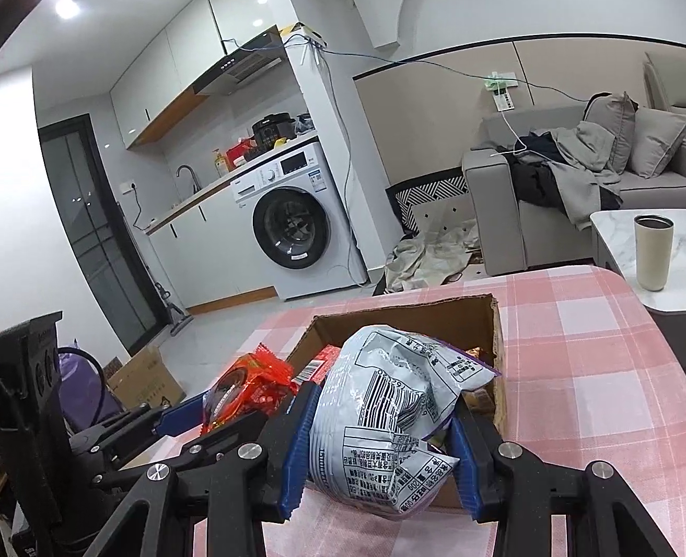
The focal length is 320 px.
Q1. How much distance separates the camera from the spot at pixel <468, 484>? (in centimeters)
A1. 7 cm.

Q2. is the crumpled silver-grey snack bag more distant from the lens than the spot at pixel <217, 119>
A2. No.

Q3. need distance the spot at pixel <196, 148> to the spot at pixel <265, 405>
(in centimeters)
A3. 381 cm.

